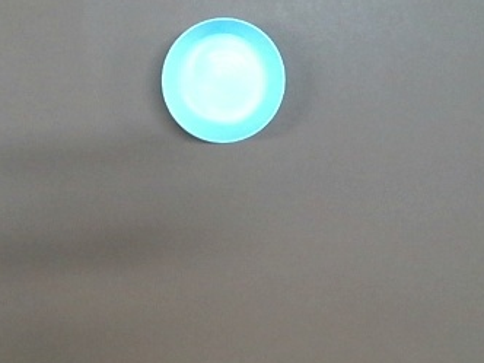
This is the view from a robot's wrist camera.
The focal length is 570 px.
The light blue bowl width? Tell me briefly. The light blue bowl measures 12.2 centimetres across.
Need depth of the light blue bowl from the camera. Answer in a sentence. The camera's distance to the light blue bowl comes out to 57.8 centimetres.
